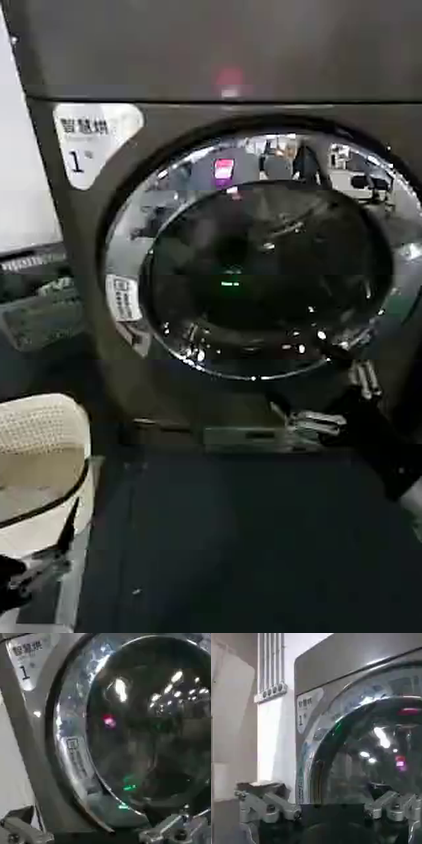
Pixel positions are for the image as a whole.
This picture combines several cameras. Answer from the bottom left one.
**Question:** Compute the depth of point (87, 810) in camera coordinates.
[A] 274 mm [B] 1067 mm [C] 541 mm
**Answer:** C

**Question:** Tell me if point (169, 717) is farther away than point (17, 689).
[A] Yes [B] No
**Answer:** A

**Question:** Is the door @ (164, 723) set back farther from the camera than point (100, 796)?
[A] Yes [B] No
**Answer:** A

**Question:** Find the depth of point (66, 656).
[A] 4371 mm [B] 2266 mm [C] 1175 mm [D] 609 mm
**Answer:** D

**Question:** what is distance between point (87, 810) and the door @ (164, 723)
[A] 102 mm [B] 147 mm [C] 307 mm [D] 212 mm
**Answer:** C

**Question:** From the camera, how far is point (126, 645)?
[A] 346 mm [B] 620 mm
**Answer:** B

**Question:** how far away is point (186, 660) from the camera in this shot
[A] 677 mm [B] 1039 mm
**Answer:** A

